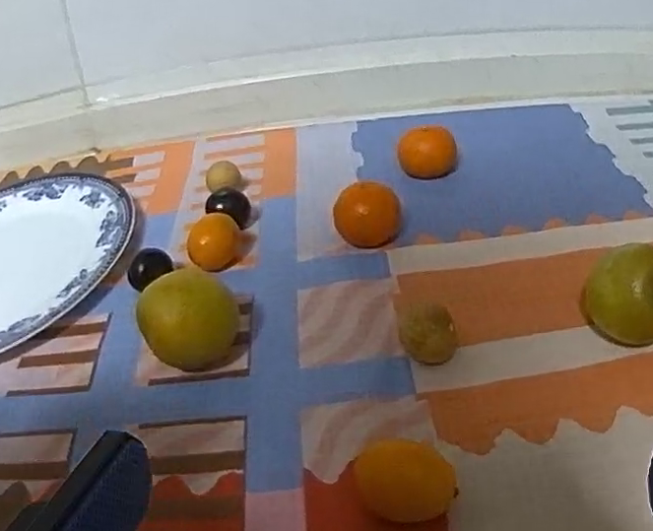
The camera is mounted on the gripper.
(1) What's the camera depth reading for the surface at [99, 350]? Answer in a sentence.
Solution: Its depth is about 31.9 cm.
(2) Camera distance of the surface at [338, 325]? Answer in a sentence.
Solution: I'd estimate 31.3 cm.
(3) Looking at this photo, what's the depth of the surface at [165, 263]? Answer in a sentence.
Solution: It's 34.9 cm away.
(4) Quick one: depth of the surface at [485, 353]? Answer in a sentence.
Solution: It's about 28.4 cm away.
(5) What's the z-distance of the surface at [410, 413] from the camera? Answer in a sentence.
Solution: Its depth is about 26.1 cm.
